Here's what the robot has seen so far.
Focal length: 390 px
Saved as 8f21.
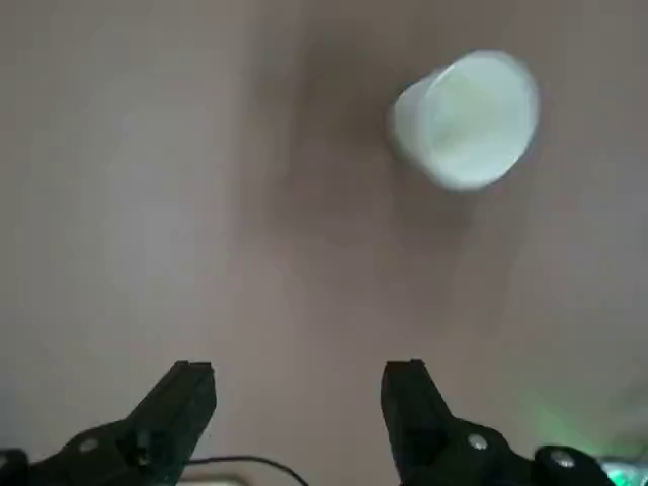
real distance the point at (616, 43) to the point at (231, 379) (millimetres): 443
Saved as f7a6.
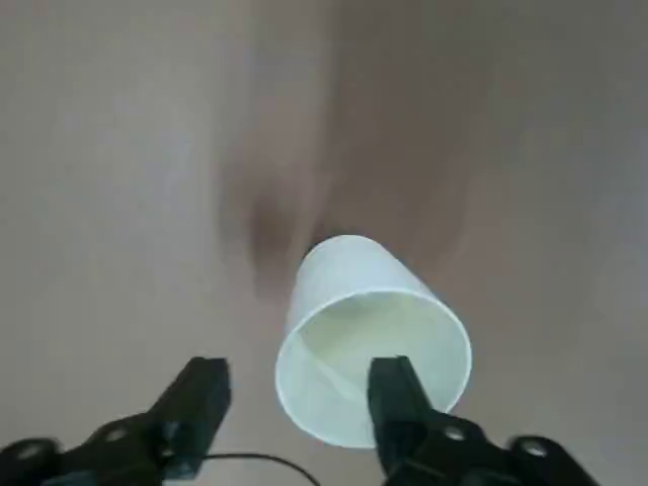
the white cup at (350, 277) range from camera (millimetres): 160
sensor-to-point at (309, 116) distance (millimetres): 193
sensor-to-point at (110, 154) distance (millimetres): 191
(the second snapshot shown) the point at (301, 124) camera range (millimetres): 194
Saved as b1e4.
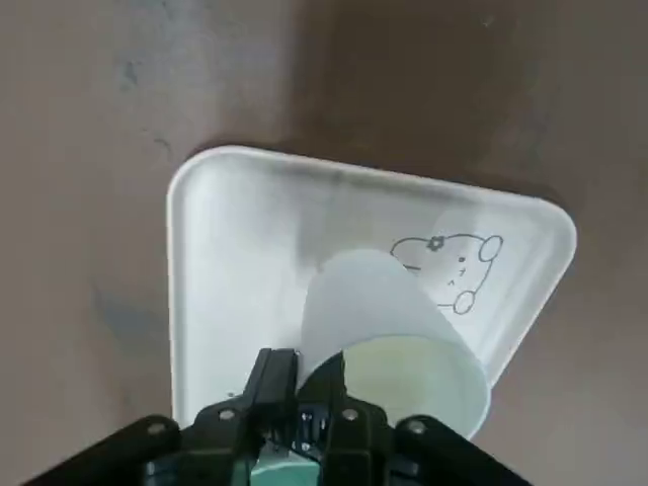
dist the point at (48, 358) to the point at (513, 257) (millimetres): 310
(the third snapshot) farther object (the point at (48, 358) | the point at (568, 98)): point at (48, 358)
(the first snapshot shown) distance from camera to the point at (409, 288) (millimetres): 363
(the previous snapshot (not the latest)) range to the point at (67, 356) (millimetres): 230
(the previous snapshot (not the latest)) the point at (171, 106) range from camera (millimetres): 185
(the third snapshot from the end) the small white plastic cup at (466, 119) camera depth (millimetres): 236
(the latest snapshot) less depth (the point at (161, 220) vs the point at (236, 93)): point at (236, 93)
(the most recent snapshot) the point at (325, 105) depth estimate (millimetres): 182
